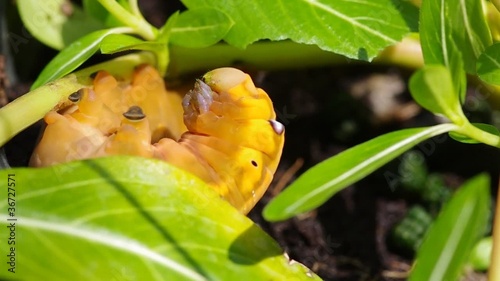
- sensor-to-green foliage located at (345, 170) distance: 8.2 in
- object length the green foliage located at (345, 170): 1.5 in
